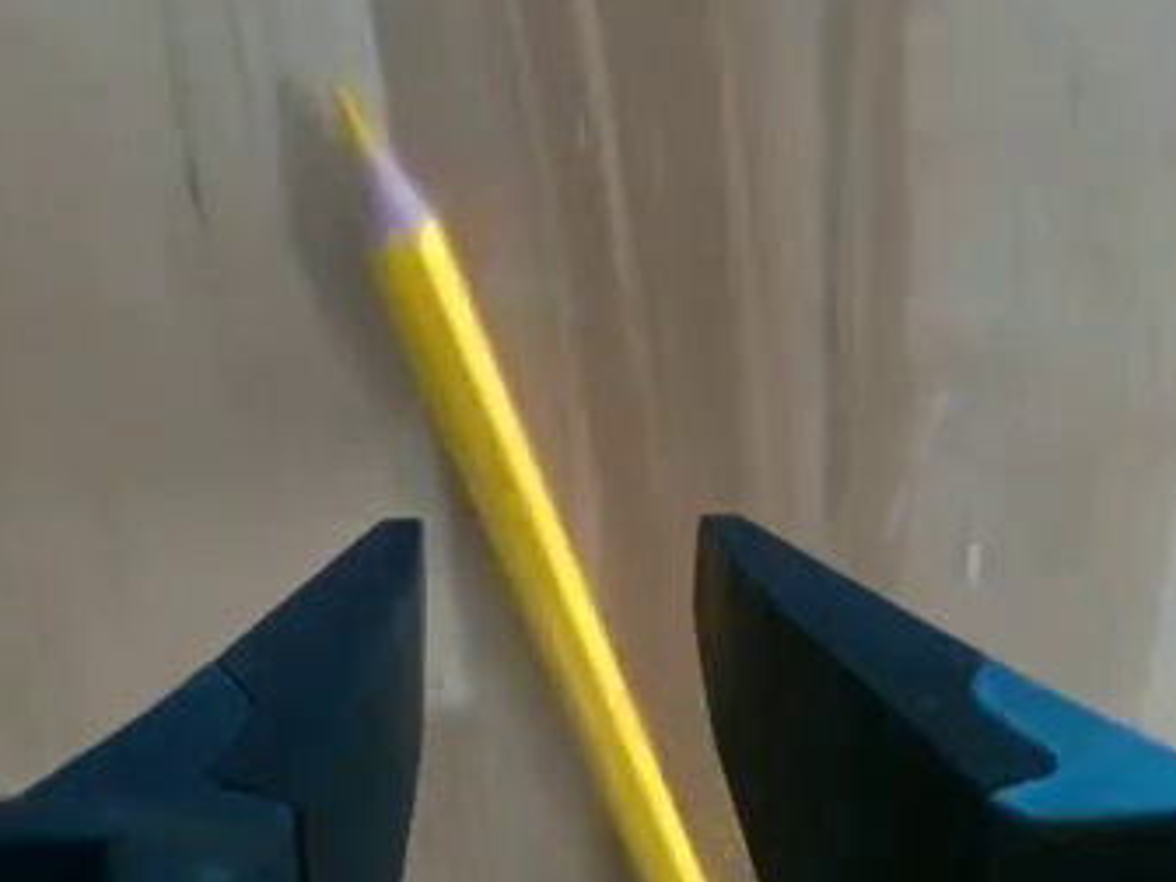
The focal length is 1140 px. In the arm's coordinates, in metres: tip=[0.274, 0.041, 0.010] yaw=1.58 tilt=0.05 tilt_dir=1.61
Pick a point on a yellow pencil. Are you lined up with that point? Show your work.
Yellow pencil: pixel (533, 544)
Going straight down, the gripper lands at: (551, 472)
Offset right in the image ≈ -0.001 m
Offset up in the image ≈ -0.008 m
Image right, in the arm's axes = (cos(yaw), sin(yaw)) = (cos(1.58), sin(1.58)) = (-0.009, 1.000)
Image up, in the arm's axes = (-sin(yaw), cos(yaw)) = (-1.000, -0.009)
Move = offset right · image right + offset up · image up = -0.001 · (-0.009, 1.000) + (-0.008) · (-1.000, -0.009) = (0.008, -0.001) m
New position = tip + move = (0.274, 0.041) + (0.008, -0.001) = (0.282, 0.040) m
Distance to move = √(0.008² + (-0.001)²) = 0.008 m
Lined up (within 0.02 m)? 0.008 < 0.02, so yes
